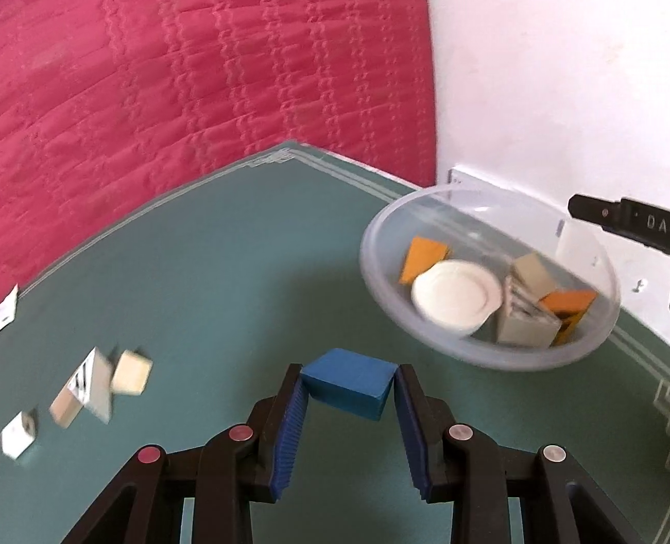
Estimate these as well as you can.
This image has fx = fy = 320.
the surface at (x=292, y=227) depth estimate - 35.8 cm
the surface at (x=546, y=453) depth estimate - 5.9 cm
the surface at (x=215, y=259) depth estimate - 33.4 cm
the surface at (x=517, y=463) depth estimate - 6.3 cm
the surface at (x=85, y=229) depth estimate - 46.8 cm
